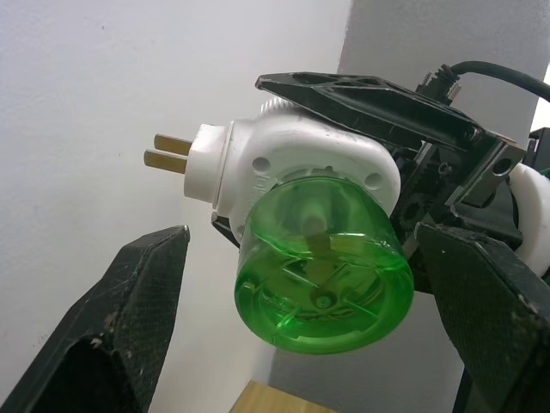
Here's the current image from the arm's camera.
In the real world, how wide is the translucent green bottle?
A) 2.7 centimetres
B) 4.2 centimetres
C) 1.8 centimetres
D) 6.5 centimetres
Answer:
B
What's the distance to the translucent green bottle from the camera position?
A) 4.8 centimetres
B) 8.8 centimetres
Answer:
B
